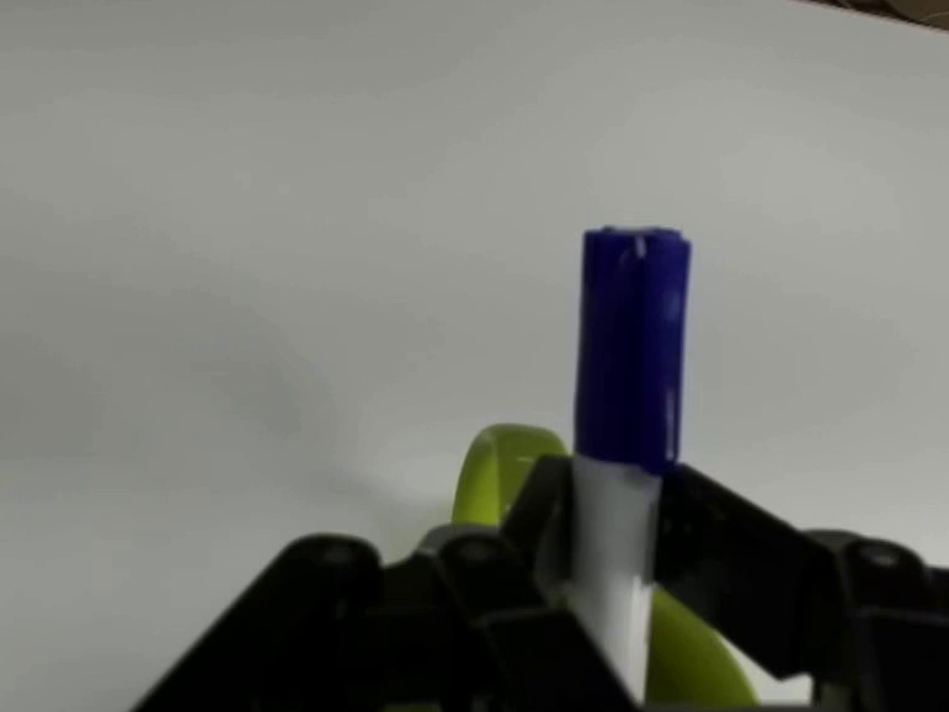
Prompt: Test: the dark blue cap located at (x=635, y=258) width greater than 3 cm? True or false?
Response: false

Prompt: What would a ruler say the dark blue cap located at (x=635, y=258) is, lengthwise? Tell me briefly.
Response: 3.9 cm or so.

